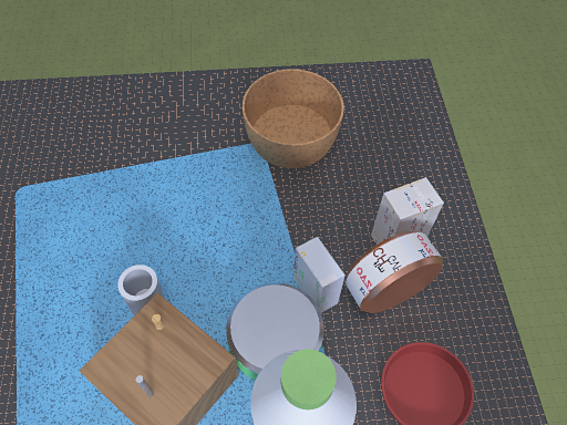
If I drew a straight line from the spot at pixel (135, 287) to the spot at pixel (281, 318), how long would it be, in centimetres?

around 14 centimetres

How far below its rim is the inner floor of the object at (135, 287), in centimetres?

around 4 centimetres

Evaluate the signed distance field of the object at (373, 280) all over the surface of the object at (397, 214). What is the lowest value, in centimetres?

around 1 centimetre

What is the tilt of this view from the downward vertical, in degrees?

around 32 degrees

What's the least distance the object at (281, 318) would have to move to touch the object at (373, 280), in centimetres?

around 3 centimetres

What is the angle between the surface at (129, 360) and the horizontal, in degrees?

around 0 degrees

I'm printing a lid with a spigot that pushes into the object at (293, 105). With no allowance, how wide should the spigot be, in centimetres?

around 10 centimetres

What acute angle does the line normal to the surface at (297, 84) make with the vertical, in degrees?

around 84 degrees

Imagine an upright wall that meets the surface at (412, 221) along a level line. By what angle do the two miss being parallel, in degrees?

around 0 degrees

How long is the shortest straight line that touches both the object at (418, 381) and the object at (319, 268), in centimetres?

around 7 centimetres

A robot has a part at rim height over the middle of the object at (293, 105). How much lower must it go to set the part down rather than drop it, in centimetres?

around 5 centimetres

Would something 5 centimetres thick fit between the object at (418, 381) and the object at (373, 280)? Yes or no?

no

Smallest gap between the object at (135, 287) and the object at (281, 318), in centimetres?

around 7 centimetres

